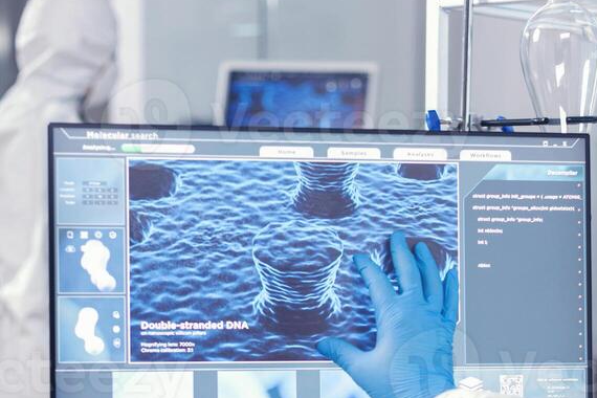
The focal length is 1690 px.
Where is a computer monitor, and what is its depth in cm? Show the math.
Pixel: (281, 280)
Edge pixels: (50, 296), (587, 271)
Size in pixels = sqrt((587 - 50)^2 + (296 - 271)^2) = 538 px
Physical size ≈ 55.5 cm
Distance = focal length * physical size / size in pixels = 1690 * 55.5 / 538 = 174.3 cm
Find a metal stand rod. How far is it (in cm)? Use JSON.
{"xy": [466, 51], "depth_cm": 209.0}
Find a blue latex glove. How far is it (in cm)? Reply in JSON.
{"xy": [404, 332], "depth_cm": 174.0}
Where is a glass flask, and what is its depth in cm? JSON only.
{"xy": [562, 51], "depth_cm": 217.4}
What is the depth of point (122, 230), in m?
1.731
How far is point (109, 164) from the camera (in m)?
1.731
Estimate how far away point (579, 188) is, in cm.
179.0
